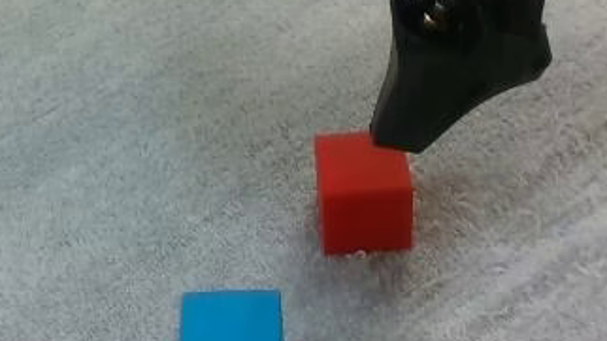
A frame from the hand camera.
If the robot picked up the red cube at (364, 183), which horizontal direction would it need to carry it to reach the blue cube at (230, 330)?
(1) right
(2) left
(2)
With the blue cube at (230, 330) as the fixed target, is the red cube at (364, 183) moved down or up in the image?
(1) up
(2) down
(2)
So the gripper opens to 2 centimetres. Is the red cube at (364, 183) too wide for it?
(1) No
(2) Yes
(2)
